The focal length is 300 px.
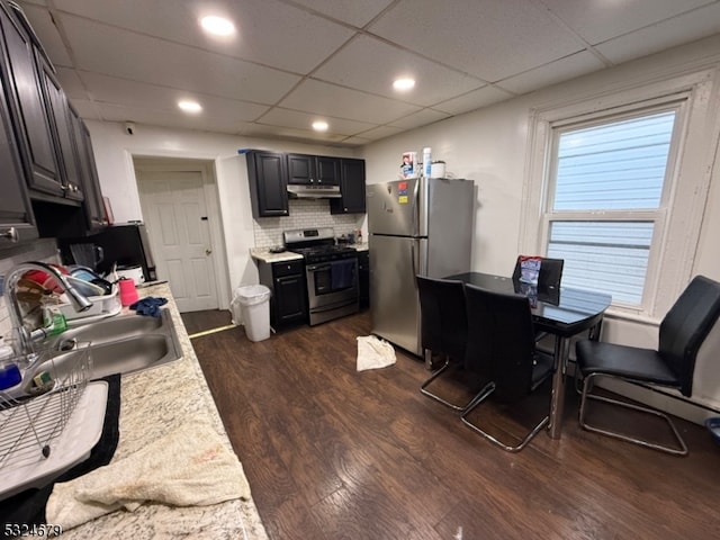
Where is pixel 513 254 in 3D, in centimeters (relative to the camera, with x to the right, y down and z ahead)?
(145, -14, 280)

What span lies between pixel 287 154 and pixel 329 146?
0.92 meters

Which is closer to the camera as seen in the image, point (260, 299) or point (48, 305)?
point (48, 305)

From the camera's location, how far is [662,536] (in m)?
1.31

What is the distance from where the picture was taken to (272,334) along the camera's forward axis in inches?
138

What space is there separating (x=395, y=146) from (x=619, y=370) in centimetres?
322

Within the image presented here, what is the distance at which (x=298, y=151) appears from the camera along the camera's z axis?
4160mm

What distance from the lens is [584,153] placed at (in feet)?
7.67

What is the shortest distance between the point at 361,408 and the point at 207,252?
3.22m

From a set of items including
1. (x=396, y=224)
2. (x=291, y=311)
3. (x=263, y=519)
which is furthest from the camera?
(x=291, y=311)

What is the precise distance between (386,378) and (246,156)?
2.99 meters

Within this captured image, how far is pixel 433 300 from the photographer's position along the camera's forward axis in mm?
2197

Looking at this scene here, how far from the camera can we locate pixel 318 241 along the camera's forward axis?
4285 mm

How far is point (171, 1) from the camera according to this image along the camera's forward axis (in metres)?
1.31

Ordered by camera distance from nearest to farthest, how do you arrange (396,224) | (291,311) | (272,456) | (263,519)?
(263,519)
(272,456)
(396,224)
(291,311)

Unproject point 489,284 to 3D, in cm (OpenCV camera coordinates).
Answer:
(111, 12, 254)

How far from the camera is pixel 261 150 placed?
3582mm

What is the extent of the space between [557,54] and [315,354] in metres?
2.99

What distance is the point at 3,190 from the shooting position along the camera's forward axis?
28.9 inches

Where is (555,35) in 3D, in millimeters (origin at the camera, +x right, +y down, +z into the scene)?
(1088, -1308, 1656)

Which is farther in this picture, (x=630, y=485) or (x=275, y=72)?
(x=275, y=72)

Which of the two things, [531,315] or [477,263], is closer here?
[531,315]

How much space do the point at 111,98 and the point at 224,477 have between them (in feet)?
9.86
